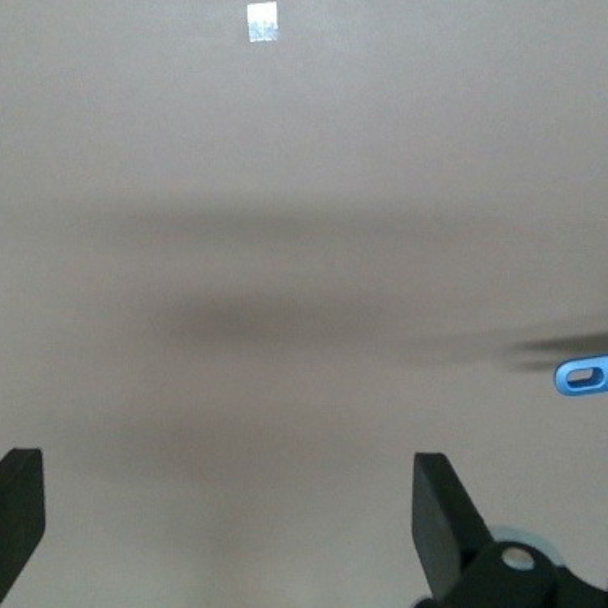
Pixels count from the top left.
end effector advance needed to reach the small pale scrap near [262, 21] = 37.7 centimetres
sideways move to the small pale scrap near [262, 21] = 0.3 centimetres to the right
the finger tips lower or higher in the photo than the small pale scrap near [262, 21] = lower
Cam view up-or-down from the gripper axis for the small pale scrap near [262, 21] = up
